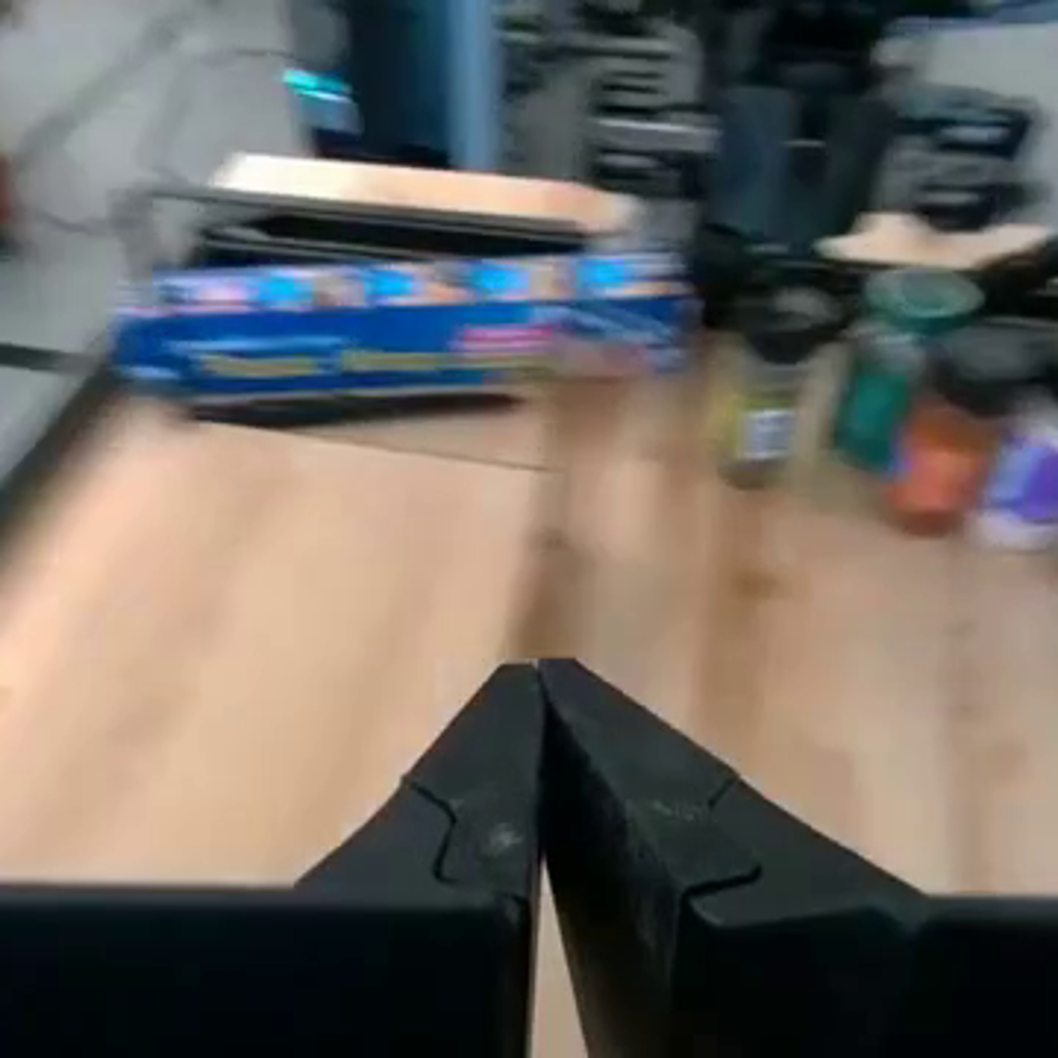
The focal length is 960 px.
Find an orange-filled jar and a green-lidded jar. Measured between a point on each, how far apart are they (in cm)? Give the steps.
Orange-filled jar: at (974, 380), depth ≈ 43.7 cm
Green-lidded jar: at (921, 298), depth ≈ 47.3 cm
Gap across the image ≈ 4.7 cm
Depth gap = 47.3 - 43.7 = 3.6 cm
Total distance = √(gap across the image² + depth gap²) = √(4.7² + 3.6²) = 5.9 cm
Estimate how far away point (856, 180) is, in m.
0.392
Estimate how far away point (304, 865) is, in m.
0.346
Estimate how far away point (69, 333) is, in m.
2.033
